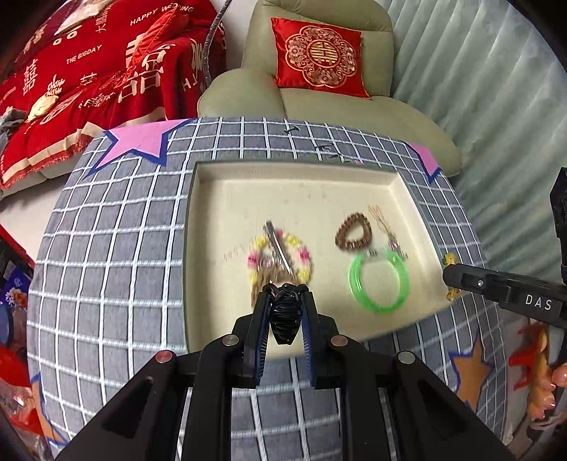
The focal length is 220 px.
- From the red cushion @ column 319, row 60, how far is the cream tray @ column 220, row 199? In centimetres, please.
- Approx. 79.0 cm
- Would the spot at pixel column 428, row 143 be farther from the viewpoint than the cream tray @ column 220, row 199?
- Yes
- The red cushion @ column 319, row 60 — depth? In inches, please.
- Approx. 24.7 in
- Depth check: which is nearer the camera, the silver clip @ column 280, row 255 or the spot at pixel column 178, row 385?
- The spot at pixel column 178, row 385
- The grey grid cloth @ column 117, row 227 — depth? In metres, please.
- Approx. 0.204 m
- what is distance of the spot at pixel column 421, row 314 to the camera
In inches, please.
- Approx. 8.8 in
